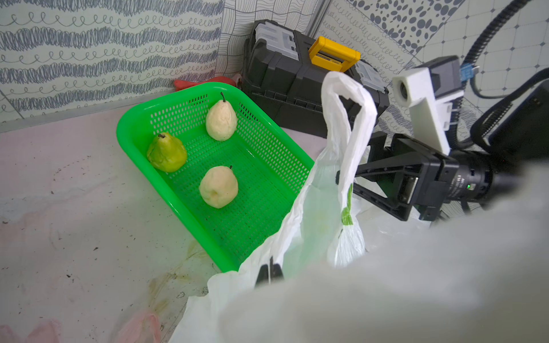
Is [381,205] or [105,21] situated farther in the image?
[105,21]

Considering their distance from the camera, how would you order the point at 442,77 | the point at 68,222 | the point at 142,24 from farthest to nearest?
the point at 142,24 → the point at 68,222 → the point at 442,77

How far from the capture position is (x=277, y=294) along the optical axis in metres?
0.077

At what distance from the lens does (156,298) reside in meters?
0.289

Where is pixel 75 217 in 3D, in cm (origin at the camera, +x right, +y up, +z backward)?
(-30.7, -7.5, -30.3)

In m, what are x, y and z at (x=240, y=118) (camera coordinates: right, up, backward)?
(-0.074, 0.110, -0.469)

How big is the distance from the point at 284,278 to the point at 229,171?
25.5cm

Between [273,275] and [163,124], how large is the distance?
1.205 ft

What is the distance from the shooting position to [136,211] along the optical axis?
0.337 metres

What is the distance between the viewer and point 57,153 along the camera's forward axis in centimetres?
33.8

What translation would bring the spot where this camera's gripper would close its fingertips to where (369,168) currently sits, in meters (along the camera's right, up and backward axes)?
(0.103, 0.049, -0.106)

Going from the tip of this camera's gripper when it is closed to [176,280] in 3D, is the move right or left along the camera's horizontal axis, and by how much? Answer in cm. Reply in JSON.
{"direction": "left", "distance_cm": 15.1}

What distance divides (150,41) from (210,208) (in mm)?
353

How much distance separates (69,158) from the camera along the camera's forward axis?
341 mm

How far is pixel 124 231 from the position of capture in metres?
0.317

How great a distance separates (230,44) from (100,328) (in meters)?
0.607

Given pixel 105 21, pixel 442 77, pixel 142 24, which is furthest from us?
pixel 142 24

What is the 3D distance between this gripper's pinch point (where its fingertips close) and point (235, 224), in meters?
0.303

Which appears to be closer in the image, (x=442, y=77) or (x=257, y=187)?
(x=442, y=77)

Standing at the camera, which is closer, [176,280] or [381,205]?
[381,205]

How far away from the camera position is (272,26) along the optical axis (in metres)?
0.489

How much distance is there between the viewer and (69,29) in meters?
0.315

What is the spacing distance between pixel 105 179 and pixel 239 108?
291 mm

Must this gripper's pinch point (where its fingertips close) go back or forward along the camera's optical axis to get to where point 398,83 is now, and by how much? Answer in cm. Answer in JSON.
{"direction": "forward", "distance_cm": 10.6}

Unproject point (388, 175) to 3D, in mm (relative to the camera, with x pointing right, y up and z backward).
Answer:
(129, -9, -211)

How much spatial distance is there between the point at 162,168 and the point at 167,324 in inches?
9.09

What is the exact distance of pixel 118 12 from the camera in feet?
1.116
